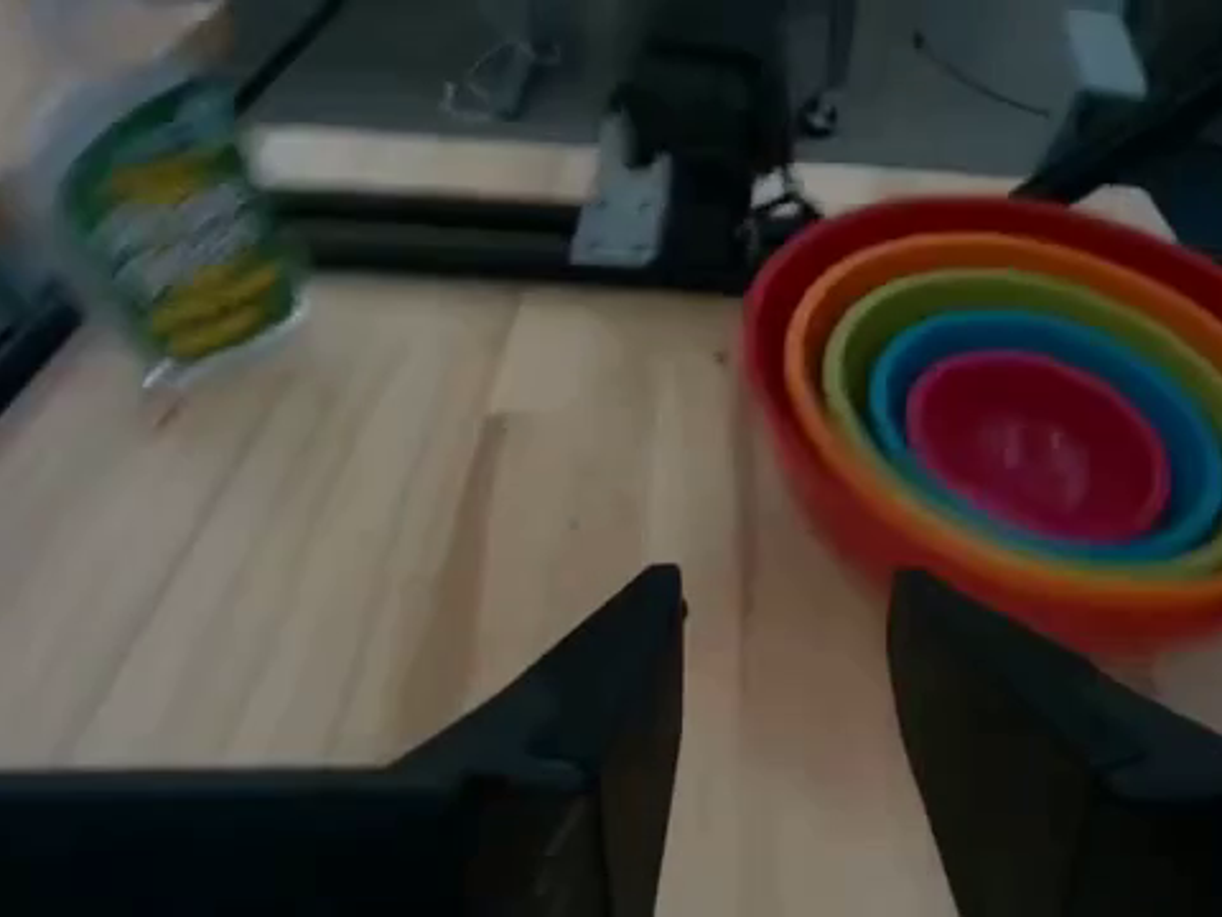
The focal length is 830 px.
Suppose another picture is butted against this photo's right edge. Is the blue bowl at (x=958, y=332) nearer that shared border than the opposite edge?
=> yes
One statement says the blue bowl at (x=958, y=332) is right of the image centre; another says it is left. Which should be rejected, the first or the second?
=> the second
